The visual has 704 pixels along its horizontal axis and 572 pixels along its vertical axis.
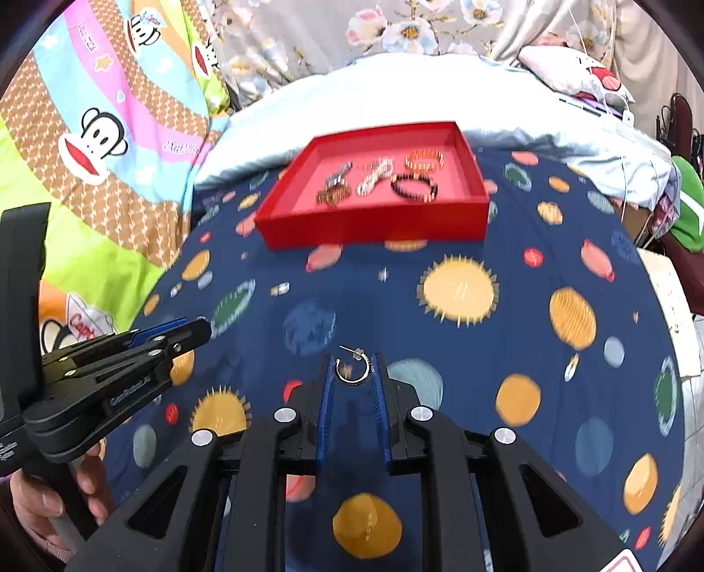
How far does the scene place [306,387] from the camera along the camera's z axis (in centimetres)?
9.7

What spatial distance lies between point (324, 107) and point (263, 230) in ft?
1.605

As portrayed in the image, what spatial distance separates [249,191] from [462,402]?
1.538 feet

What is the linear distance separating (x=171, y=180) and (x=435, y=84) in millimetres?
733

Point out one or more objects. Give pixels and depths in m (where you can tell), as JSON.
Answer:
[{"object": "cartoon monkey blanket", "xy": [101, 145]}, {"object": "silver hoop earring", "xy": [352, 368]}, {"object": "orange bead bracelet", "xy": [425, 161]}, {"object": "black bead bracelet", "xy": [415, 186]}, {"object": "red tray", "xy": [374, 225], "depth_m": 0.255}]

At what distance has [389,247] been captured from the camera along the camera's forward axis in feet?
0.874

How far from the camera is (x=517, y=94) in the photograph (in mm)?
471

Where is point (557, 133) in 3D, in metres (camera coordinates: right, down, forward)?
(0.364, -0.290, 0.318)

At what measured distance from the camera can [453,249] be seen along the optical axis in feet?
0.809

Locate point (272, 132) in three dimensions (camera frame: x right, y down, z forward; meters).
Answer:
(-0.185, -0.375, 0.523)

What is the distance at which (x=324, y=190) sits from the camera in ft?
1.163

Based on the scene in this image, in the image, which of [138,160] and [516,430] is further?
[138,160]

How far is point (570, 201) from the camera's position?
25.5 cm

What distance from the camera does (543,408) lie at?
144 mm

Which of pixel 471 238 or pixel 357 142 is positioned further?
pixel 357 142

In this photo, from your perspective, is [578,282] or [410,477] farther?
[578,282]

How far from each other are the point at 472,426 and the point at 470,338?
0.067 m

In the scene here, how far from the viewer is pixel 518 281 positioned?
20.9cm
